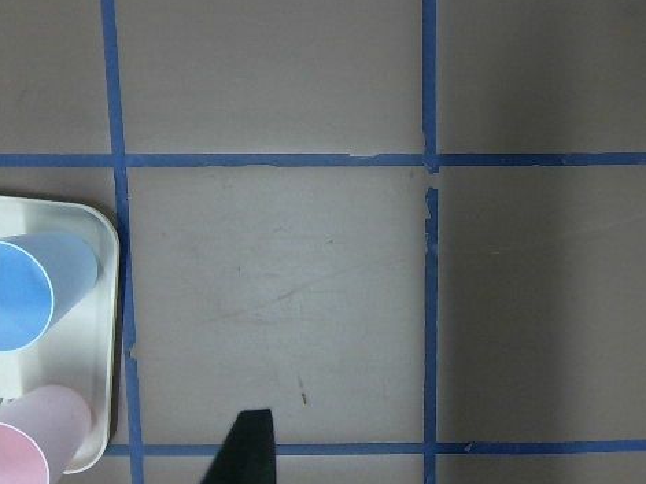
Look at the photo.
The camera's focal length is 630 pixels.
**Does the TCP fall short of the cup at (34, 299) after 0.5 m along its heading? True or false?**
False

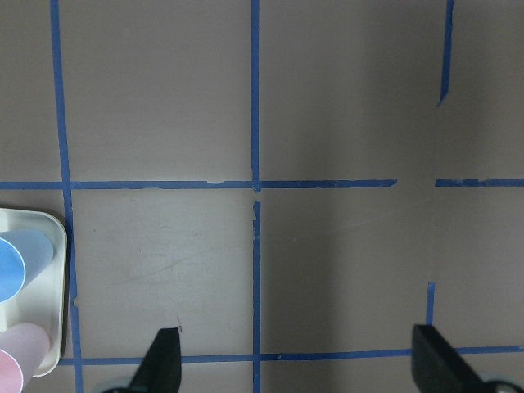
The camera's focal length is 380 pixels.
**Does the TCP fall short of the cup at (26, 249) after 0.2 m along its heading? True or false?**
True

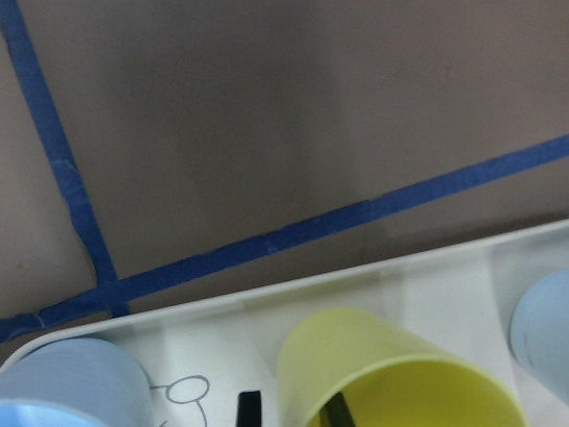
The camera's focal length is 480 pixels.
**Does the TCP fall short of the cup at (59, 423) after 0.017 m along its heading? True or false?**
True

